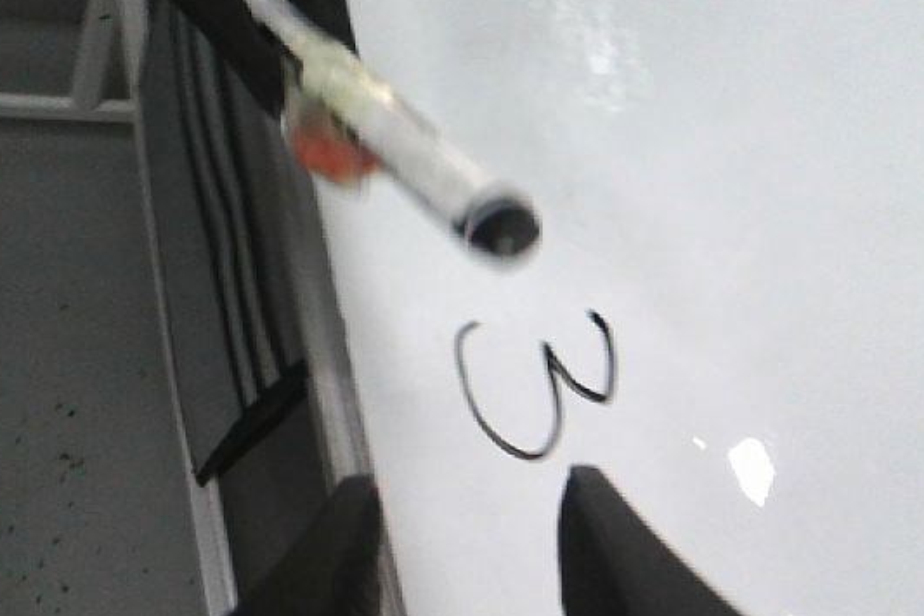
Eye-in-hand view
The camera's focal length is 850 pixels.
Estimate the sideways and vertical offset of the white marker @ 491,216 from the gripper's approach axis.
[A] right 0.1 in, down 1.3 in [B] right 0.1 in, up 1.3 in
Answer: B
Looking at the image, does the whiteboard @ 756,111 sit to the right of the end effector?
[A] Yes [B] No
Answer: A
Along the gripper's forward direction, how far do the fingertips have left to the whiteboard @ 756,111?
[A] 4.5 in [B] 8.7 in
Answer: B
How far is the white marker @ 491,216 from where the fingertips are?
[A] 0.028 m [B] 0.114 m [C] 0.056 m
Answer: C
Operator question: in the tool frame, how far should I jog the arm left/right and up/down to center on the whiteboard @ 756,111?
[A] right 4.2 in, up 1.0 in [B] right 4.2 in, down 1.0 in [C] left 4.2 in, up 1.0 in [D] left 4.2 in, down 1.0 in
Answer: A
